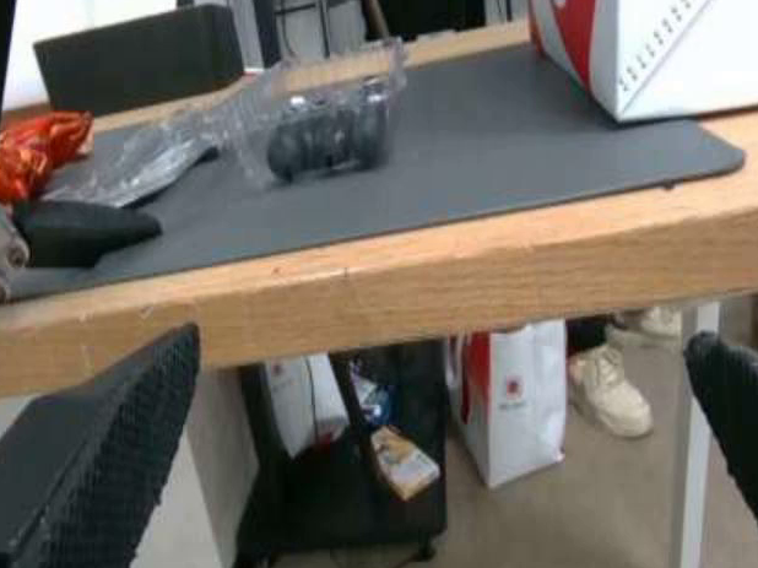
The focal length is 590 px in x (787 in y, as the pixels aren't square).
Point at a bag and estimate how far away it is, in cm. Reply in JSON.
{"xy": [505, 376], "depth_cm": 127.5}
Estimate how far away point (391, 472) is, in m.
1.281
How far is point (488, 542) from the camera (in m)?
1.205
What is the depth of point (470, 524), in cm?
125.2
